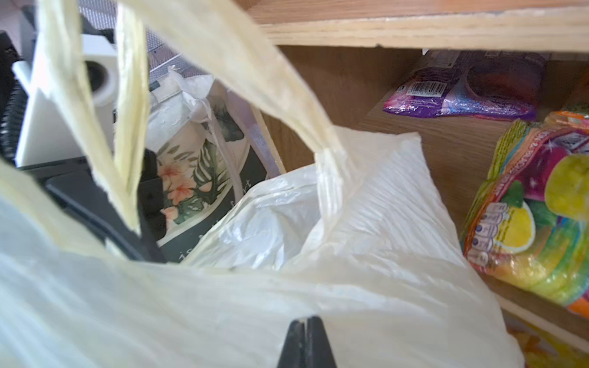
Compared with the surface at (x=389, y=33), is the surface at (x=231, y=147) closer to the camera? (yes/no)

No.

Compared with the surface at (x=505, y=24), is the surface at (x=561, y=154) closer to the camera? (yes/no)

No.

Compared with the surface at (x=327, y=27), is the surface at (x=556, y=152) closer to the camera? (yes/no)

No.

For this image, determine the depth of the surface at (x=509, y=106). Answer in a sentence.

I'd say 24.5 cm.

